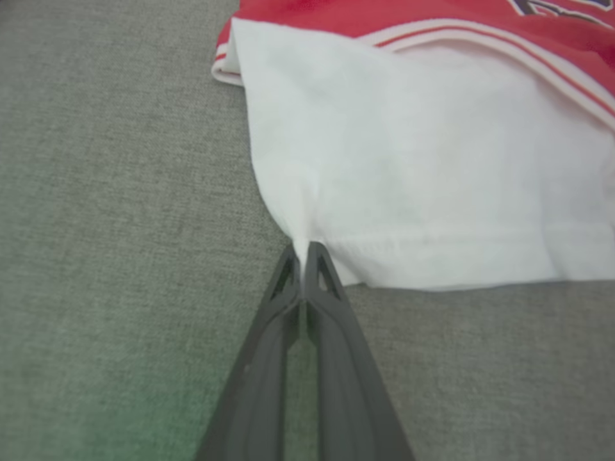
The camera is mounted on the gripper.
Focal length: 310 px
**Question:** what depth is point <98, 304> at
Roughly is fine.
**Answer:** 9 centimeters

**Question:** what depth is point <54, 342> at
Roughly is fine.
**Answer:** 8 centimeters

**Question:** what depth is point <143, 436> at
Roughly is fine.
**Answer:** 8 centimeters

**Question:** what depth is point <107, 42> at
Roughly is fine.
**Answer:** 13 centimeters

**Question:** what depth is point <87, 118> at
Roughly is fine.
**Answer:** 11 centimeters

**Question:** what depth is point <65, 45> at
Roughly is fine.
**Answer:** 13 centimeters

